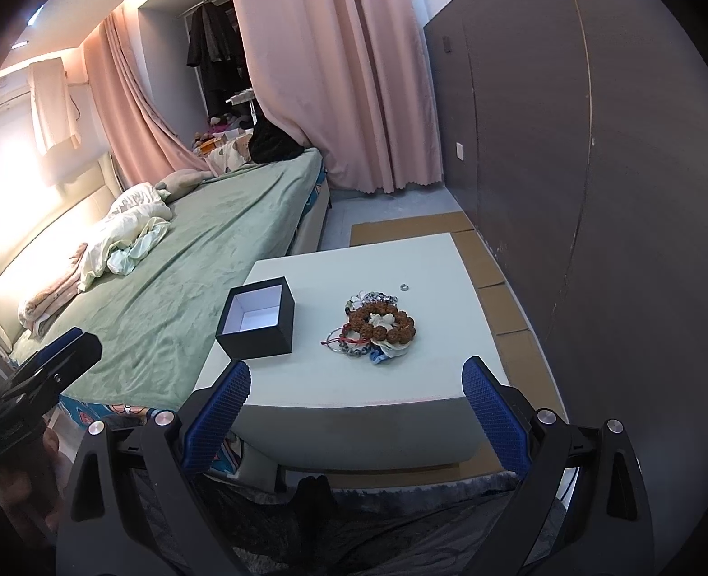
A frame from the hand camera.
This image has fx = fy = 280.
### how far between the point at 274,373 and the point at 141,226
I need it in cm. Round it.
115 cm or so.

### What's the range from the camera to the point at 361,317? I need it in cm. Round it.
Its depth is about 38 cm.

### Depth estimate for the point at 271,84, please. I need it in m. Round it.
Its depth is about 1.31 m.

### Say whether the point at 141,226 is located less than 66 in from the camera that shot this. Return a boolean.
True

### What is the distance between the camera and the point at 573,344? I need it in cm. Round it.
The point at 573,344 sits about 57 cm away.

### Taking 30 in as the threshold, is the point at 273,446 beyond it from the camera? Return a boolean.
False

